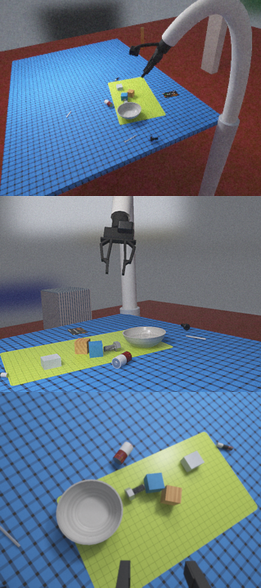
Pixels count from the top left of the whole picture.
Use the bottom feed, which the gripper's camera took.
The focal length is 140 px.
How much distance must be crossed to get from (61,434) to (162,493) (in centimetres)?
28.1

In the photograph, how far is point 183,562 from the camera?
310mm

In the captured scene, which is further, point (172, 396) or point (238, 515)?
point (172, 396)

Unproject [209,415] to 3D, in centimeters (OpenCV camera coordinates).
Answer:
(23.1, -21.7, 42.1)

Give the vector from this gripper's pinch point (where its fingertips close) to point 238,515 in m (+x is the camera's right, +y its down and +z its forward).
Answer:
(0.244, 0.004, 0.241)

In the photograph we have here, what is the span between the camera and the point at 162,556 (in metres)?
0.306

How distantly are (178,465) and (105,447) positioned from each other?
0.187 m

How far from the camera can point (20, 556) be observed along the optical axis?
277 millimetres

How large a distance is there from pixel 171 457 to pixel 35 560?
0.373 metres

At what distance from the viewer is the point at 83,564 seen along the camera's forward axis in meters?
0.286

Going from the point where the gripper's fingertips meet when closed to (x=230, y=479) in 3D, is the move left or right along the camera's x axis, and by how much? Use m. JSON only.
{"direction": "right", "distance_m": 0.240}

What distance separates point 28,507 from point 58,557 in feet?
0.400

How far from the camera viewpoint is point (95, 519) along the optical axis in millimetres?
305

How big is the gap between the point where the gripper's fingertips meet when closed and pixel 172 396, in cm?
46.8

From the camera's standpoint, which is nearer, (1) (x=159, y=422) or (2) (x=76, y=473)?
(2) (x=76, y=473)

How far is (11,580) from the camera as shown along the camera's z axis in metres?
0.265

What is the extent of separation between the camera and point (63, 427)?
0.355 metres

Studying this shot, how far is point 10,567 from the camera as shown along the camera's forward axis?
0.886 ft

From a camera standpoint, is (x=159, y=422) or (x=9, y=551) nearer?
(x=9, y=551)

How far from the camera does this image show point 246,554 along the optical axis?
33.1cm

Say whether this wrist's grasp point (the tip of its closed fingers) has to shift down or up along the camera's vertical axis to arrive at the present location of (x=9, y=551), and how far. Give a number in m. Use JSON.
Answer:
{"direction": "down", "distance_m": 0.059}

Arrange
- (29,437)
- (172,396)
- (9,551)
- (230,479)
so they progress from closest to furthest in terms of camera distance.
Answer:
(9,551), (29,437), (230,479), (172,396)

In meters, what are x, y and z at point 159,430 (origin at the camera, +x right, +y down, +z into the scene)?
(0.077, -0.159, 0.387)

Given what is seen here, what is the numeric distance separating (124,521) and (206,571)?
0.207 metres

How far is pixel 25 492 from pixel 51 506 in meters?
0.063

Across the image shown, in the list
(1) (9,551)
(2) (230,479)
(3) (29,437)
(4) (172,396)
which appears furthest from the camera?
(4) (172,396)

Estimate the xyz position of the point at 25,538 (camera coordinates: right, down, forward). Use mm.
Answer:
(-208, 96, 285)
